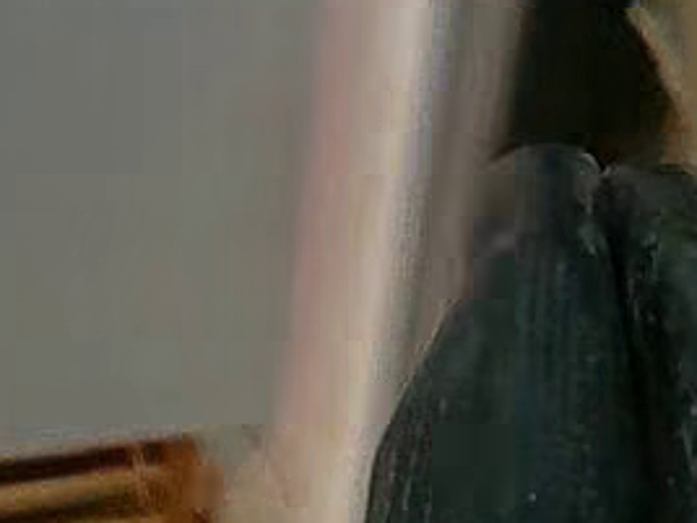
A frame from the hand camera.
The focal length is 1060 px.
- Please report the distance between the lens and the surface at column 399, row 503. (Unit: cm) No need to be exact.
- It's about 6 cm away.
- What's the range from the camera to the surface at column 563, row 316? (Unit: cm) No need to be exact.
- 7 cm.
- Need depth of the surface at column 539, row 352 from the camera. (Unit: cm) No need to be exact.
- Estimated at 7 cm.
